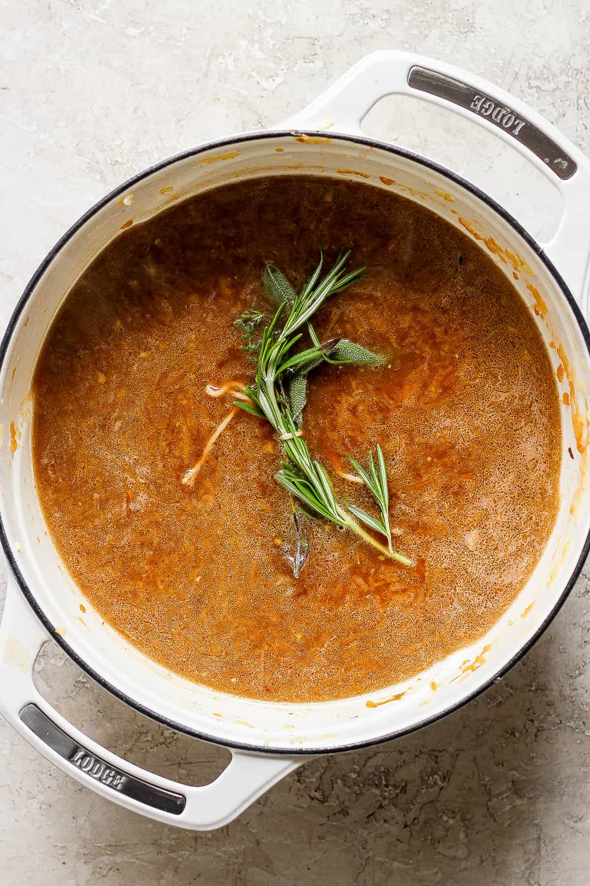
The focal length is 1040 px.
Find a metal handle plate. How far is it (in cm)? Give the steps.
Pixel: (494, 116)
Endpoints: (413, 66), (576, 168)
Size in pixels = √((576 − 413)² + (168 − 66)²) = 192 px
Real size ≈ 8.3 cm
Distance from the camera = focal length × real size / size in pixels = 1040 × 8.3 / 192 = 45.0 cm
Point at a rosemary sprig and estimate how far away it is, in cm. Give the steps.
Pixel: (293, 402)
Endpoints: (272, 267), (338, 524)
Size in pixels = √((338 − 272)² + (524 − 267)²) = 265 px
Real size ≈ 12.7 cm
Distance from the camera = focal length × real size / size in pixels = 1040 × 12.7 / 265 = 49.8 cm
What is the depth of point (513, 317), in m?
0.507
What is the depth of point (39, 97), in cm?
51.8
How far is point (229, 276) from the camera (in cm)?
50.8
